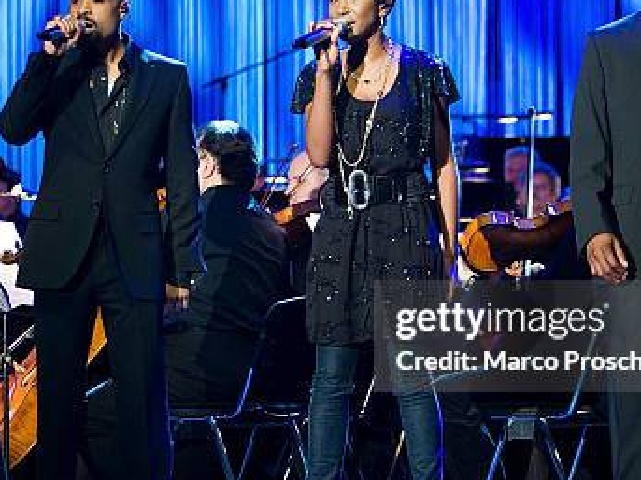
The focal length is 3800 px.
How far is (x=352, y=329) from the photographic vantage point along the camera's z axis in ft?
33.3

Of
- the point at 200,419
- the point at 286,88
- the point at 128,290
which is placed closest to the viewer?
the point at 128,290

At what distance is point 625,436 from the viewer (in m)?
9.76

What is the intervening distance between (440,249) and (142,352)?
1067 millimetres

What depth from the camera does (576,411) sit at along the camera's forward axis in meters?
11.9

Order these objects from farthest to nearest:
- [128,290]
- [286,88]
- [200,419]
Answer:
[286,88], [200,419], [128,290]

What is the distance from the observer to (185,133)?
991 cm

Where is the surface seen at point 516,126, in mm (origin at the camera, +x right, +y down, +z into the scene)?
(1286, -747, 24920)

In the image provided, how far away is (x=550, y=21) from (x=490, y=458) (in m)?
13.7

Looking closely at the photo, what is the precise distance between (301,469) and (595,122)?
3085 millimetres

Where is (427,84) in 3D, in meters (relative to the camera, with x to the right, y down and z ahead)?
(0.29, -0.43, 10.53)

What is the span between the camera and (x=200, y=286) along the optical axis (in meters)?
12.3

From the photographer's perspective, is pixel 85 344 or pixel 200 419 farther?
pixel 200 419

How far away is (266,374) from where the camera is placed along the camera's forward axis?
40.3ft

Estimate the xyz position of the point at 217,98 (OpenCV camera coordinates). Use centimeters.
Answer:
(-68, -94, 2516)

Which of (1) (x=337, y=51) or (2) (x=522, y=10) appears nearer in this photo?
(1) (x=337, y=51)

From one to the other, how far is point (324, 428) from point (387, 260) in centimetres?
49

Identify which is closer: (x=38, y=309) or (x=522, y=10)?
(x=38, y=309)

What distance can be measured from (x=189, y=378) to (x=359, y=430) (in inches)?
64.9

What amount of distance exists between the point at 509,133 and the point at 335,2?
14.6 m

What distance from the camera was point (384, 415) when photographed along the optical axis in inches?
544

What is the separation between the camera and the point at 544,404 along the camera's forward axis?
1210 cm

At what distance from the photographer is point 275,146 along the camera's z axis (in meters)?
25.0
